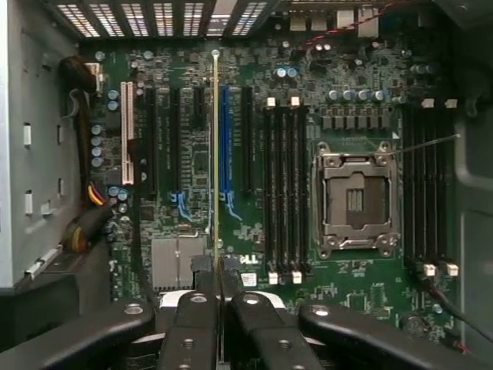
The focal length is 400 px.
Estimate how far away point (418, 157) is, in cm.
34.4
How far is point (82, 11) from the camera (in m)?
0.261
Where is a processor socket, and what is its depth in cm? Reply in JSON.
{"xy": [354, 185], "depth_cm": 34.3}
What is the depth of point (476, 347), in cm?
33.2
